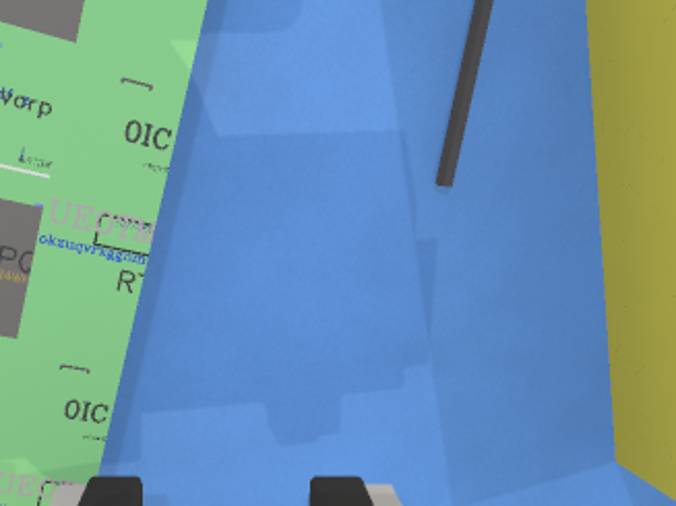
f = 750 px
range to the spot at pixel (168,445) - 157 mm
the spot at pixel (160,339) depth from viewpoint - 152 mm
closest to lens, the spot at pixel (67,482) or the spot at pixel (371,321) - The spot at pixel (67,482)
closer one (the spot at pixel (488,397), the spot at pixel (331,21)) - The spot at pixel (331,21)
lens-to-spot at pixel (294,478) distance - 169 mm
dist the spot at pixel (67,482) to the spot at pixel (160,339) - 34 mm
